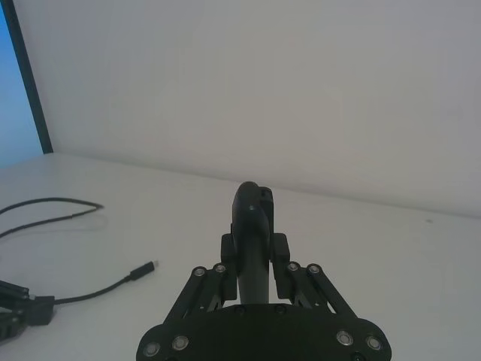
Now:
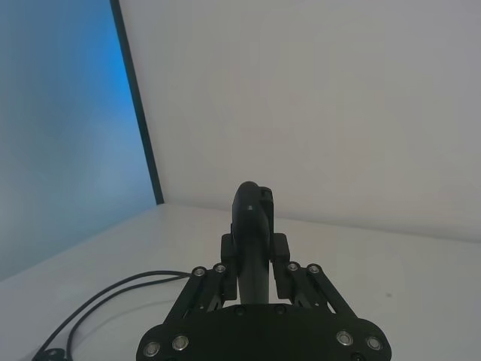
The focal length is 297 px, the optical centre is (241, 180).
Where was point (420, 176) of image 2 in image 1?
[309, 138]
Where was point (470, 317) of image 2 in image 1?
[326, 255]
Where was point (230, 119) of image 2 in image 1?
[134, 62]
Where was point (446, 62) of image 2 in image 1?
[338, 34]
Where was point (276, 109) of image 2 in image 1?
[184, 58]
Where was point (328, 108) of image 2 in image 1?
[234, 64]
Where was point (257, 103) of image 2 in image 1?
[164, 49]
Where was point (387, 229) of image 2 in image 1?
[279, 185]
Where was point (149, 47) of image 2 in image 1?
out of view
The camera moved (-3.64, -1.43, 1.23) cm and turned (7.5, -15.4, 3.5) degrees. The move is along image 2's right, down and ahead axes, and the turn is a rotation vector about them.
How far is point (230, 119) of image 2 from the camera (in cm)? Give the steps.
Same point in image 1: (134, 62)
Lens distortion: small
With the camera's turn undone = (134, 62) rotated by (-7.5, 15.4, -3.5) degrees = (215, 114)
Disparity in x = 215 - 230 = -15 px
Pixels from centre = 215 - 241 = -26 px
Depth = (focal length × move right - pixels from centre × move ahead) / disparity = (297 × (-3.64) - (-26) × 1.23) / (-15) = (-1081.08 - (-31.98)) / (-15) = -1049.1 / (-15) = 69.9 cm
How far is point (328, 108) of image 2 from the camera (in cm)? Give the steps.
Same point in image 1: (234, 64)
Lens distortion: small
With the camera's turn undone = (234, 64) rotated by (-7.5, 15.4, -3.5) degrees = (308, 103)
Disparity in x = 308 - 328 = -20 px
Pixels from centre = 308 - 241 = 67 px
Depth = (focal length × move right - pixels from centre × move ahead) / disparity = (297 × (-3.64) - 67 × 1.23) / (-20) = (-1081.08 - 82.41) / (-20) = -1163.49 / (-20) = 58.2 cm
